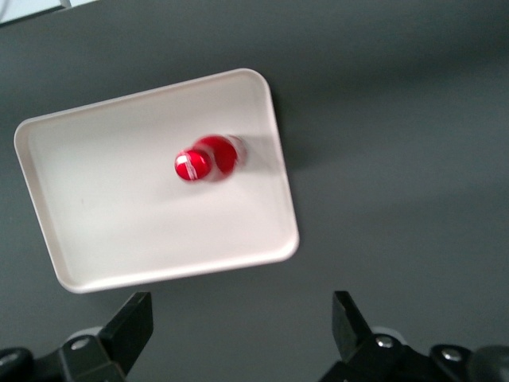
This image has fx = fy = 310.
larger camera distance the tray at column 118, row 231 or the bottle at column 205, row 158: the tray
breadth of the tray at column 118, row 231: 36 cm
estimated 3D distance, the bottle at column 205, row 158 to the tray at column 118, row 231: 22 cm
